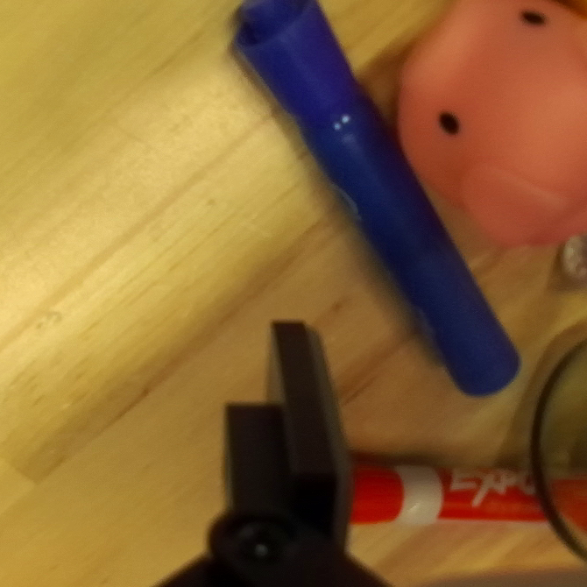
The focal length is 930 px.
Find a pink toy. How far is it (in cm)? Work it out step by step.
Location: (533, 81)
Opposite edges: (490, 238), (553, 0)
Span in the image = √((553 − 490)² + (238 − 0)²) = 246 px
Actual span ≈ 4.2 cm
Distance from the camera = focal length × actual span ÷ span in the image = 930 × 4.2 ÷ 246 = 15.9 cm
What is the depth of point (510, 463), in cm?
28.6
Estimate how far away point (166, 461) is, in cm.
24.6
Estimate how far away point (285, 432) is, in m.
0.115
